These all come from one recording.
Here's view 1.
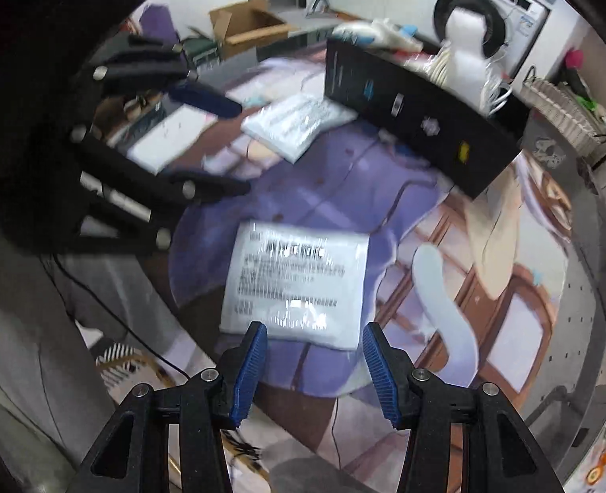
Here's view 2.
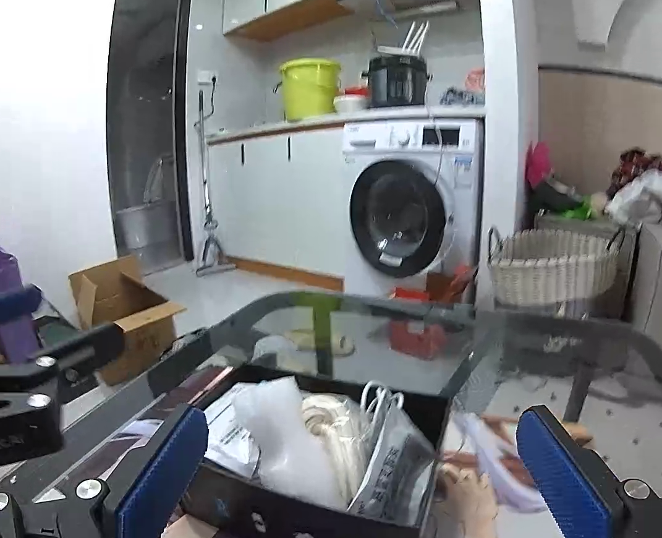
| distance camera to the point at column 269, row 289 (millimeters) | 2062 |
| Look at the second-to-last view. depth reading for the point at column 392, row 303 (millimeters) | 141 |
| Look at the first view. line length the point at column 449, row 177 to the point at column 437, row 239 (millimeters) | 62 |
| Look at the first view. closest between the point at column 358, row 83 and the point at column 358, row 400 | point at column 358, row 400 |
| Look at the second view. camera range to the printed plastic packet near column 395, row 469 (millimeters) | 194 |
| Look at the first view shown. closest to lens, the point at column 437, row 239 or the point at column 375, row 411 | point at column 375, row 411 |
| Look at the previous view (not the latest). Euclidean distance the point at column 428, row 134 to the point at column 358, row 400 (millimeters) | 197 |
